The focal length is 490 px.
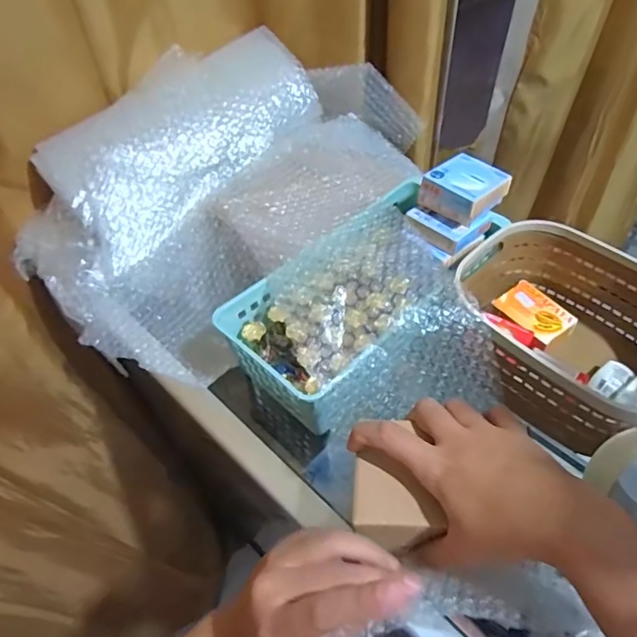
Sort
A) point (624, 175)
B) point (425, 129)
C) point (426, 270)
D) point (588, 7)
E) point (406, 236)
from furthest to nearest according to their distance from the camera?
point (624, 175) > point (588, 7) > point (425, 129) > point (406, 236) > point (426, 270)

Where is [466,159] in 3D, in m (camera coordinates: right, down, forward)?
(0.152, -0.158, 0.491)

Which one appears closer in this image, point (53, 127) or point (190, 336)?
point (190, 336)

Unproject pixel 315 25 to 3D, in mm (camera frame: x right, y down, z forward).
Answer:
(3, -378, 667)

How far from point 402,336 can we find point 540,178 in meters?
0.893

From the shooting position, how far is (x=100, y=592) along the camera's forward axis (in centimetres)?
92.0

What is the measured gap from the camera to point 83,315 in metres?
0.573

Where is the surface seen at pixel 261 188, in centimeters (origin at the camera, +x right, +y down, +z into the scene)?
(-6.1, -14.7, 58.3)

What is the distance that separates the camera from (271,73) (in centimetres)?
64.2

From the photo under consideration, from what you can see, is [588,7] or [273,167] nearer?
[273,167]

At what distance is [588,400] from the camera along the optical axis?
1.196 feet

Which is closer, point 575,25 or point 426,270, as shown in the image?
point 426,270

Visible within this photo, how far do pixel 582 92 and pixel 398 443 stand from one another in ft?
3.252

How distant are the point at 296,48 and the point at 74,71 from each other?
0.907 ft

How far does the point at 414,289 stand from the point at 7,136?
0.483 meters

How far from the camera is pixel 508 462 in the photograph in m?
0.290

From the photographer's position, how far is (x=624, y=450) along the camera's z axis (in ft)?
1.115

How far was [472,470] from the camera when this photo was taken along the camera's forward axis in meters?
0.295

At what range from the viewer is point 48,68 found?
22.43 inches

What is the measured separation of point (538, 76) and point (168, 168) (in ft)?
2.402

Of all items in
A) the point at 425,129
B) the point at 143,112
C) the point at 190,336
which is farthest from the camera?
the point at 425,129

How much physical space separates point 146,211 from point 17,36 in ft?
0.625

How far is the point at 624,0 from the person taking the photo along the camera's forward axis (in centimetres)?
84.7
